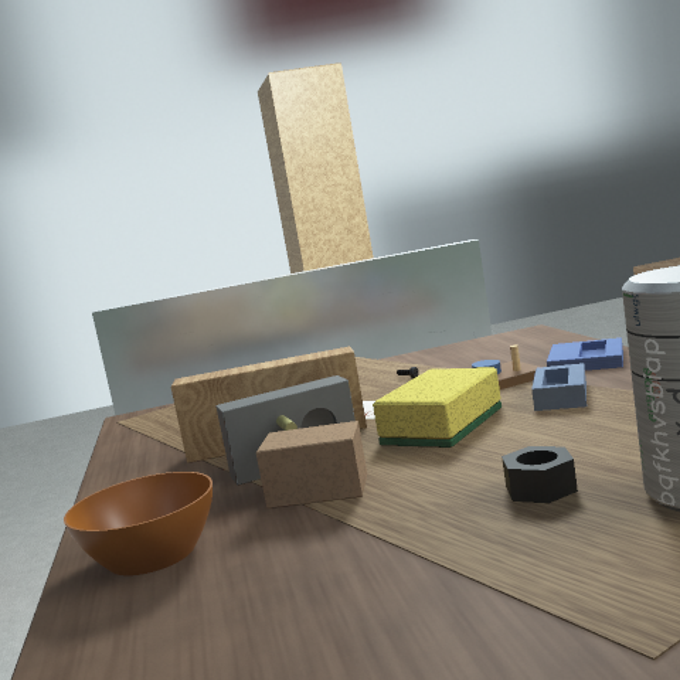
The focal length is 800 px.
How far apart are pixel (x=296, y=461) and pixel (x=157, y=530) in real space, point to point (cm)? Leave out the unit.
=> 10.6
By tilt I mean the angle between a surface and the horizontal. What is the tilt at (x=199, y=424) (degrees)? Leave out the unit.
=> 90
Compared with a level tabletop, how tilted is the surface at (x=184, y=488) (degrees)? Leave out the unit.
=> 70
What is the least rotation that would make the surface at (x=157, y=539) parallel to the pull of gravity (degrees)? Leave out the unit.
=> 23
